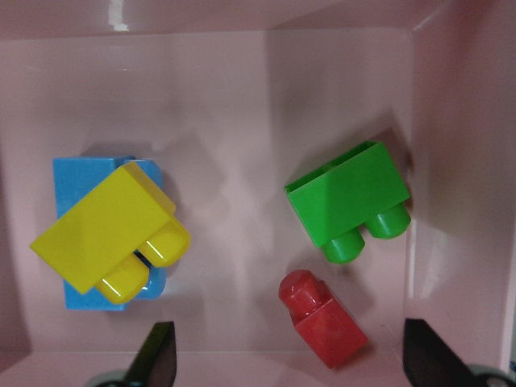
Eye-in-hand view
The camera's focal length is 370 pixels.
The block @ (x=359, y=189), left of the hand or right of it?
That's right.
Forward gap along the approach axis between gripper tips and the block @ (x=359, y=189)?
2.5 inches or so.
